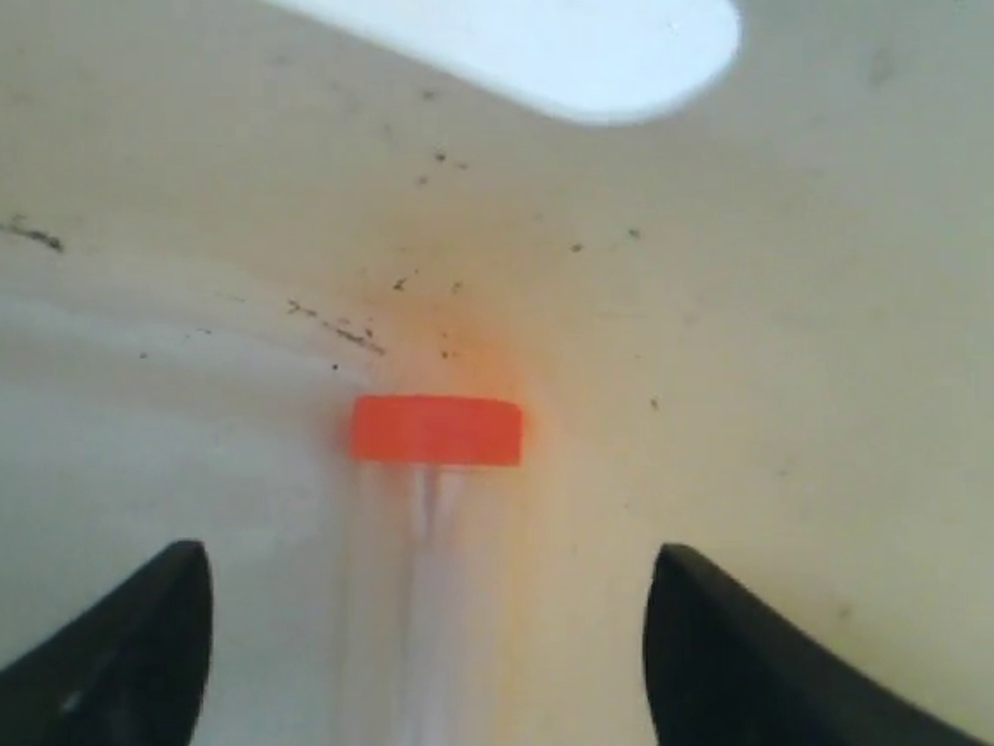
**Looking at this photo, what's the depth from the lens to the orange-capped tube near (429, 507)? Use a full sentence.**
The camera sees the orange-capped tube near (429, 507) at a depth of 17.2 centimetres.

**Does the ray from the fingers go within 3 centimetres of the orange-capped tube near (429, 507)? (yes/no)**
Yes

